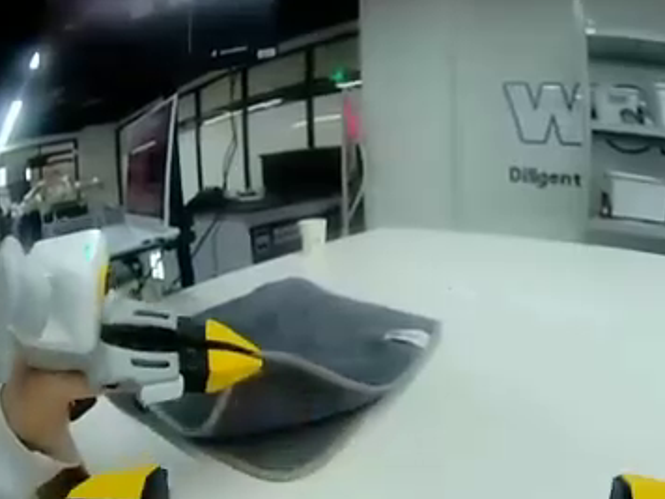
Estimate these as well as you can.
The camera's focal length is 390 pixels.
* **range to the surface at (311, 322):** 0.53 m.
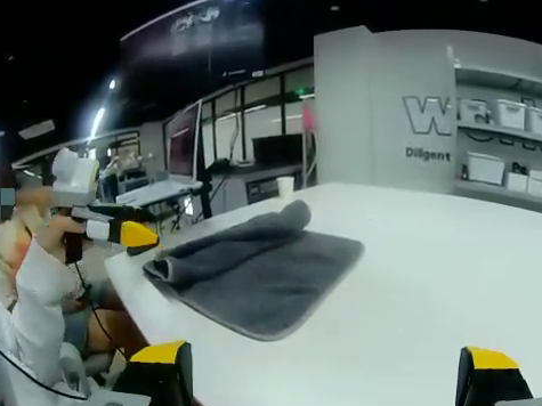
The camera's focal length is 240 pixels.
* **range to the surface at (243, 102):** 4.48 m.
